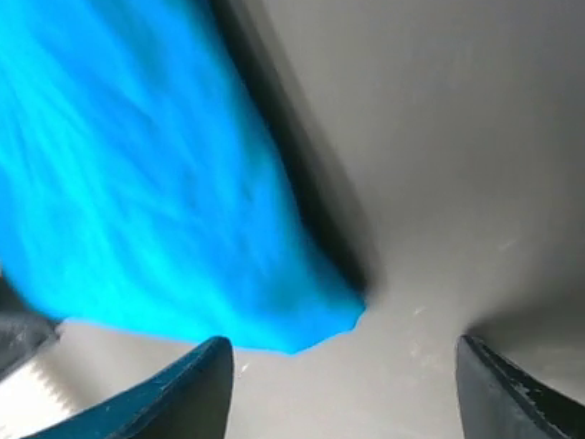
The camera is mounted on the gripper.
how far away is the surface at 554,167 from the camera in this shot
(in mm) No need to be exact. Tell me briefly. Estimated at 100 mm.
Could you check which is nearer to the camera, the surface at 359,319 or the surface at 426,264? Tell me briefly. The closer one is the surface at 426,264.
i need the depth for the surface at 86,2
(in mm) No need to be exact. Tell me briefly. 125 mm.
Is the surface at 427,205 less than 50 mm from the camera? No.
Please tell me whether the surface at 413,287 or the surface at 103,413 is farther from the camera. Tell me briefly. The surface at 413,287 is farther.
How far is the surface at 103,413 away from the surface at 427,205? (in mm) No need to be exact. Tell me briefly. It's about 78 mm.
